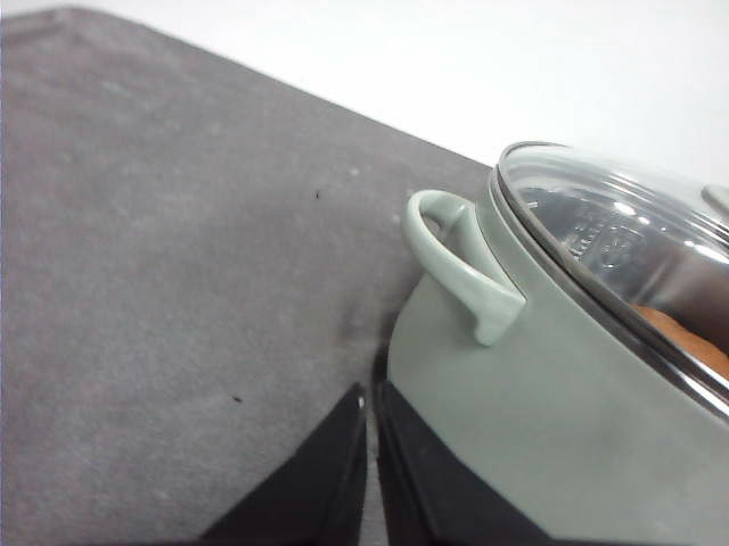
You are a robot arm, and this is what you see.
Compute the depth of the steamer at pixel x=547, y=422 in camera coordinates. Reply in plain English.
From the viewpoint of this photo, the steamer at pixel x=547, y=422 is 17.9 cm away.
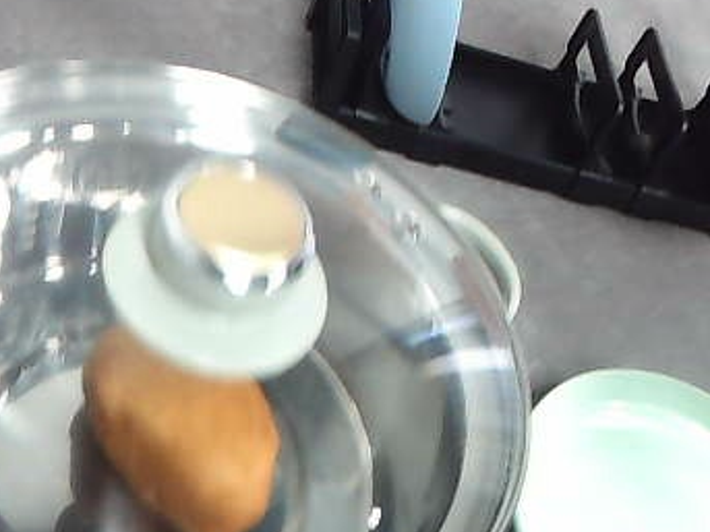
Compute the depth of the orange-brown potato at pixel x=183, y=437 in camera coordinates. Reply in plain English.
From the viewpoint of this photo, the orange-brown potato at pixel x=183, y=437 is 32.9 cm away.
